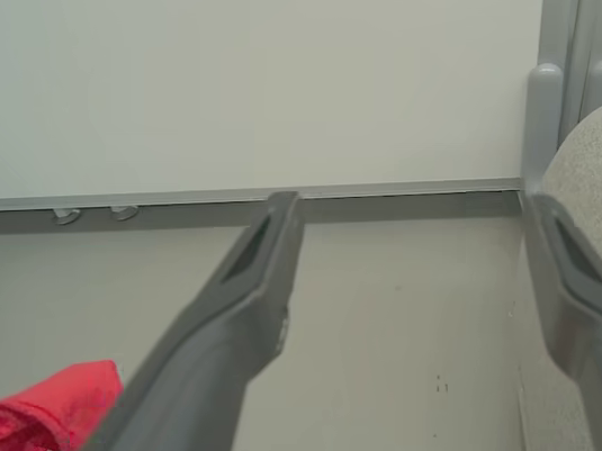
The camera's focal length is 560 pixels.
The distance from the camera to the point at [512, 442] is 50 centimeters.
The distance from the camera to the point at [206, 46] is 62 centimeters.
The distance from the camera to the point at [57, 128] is 73 centimeters.
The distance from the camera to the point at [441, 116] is 63 centimeters.
